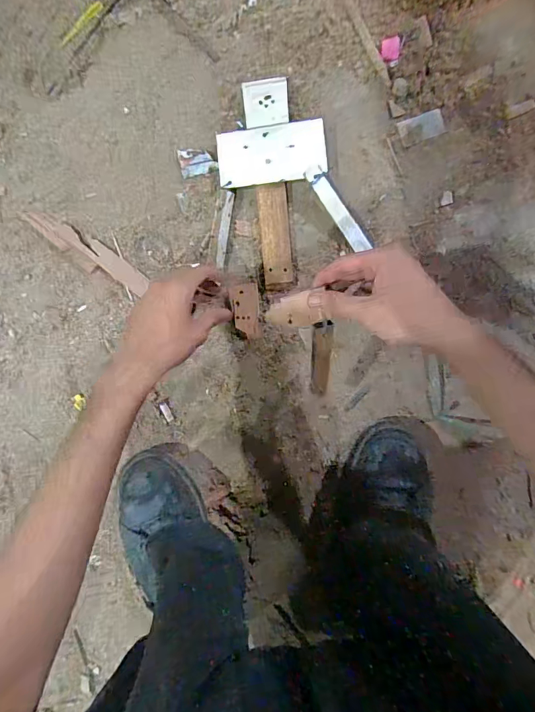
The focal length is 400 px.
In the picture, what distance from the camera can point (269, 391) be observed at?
20.31 inches

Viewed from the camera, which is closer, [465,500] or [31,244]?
[31,244]

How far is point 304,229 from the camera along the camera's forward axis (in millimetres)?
500

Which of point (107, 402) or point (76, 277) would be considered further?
point (76, 277)

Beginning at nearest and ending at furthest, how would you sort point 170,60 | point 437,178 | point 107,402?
1. point 107,402
2. point 170,60
3. point 437,178

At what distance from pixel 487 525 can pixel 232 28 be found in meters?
0.700

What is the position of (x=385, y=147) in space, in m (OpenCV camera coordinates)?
(0.145, -0.256, 0.497)

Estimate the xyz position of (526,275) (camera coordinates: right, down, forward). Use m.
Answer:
(0.325, -0.102, 0.516)

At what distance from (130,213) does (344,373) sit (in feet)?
1.075

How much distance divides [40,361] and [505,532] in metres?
0.651

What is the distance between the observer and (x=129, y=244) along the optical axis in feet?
1.582

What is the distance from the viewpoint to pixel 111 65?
452 mm

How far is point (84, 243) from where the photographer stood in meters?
0.474

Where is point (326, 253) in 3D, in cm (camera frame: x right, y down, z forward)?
(7.2, -12.7, 50.1)

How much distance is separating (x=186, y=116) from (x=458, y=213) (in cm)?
35.0

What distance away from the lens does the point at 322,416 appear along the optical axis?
523 millimetres

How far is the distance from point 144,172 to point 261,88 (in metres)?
0.165

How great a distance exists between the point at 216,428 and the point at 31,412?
0.229 metres

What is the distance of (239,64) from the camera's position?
462 mm

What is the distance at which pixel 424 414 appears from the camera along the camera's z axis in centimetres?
53.1

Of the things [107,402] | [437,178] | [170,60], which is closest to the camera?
[107,402]

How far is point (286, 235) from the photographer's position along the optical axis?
19.32 inches
